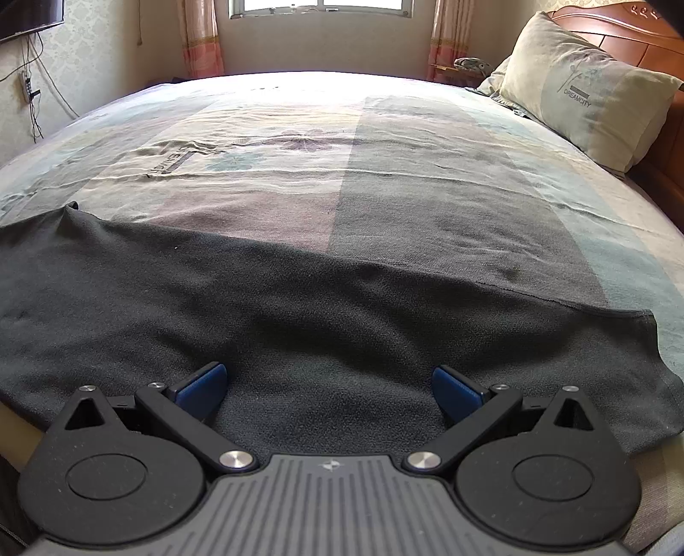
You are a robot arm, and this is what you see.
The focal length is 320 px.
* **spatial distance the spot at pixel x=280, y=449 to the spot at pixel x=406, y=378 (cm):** 6.4
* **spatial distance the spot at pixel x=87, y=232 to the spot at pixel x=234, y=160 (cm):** 19.8
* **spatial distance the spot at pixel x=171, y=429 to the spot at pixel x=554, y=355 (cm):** 19.0
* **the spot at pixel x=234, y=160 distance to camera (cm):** 35.0
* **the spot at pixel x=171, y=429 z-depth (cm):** 6.3
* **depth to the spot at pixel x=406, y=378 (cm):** 14.0
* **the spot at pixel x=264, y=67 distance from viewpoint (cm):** 200.9
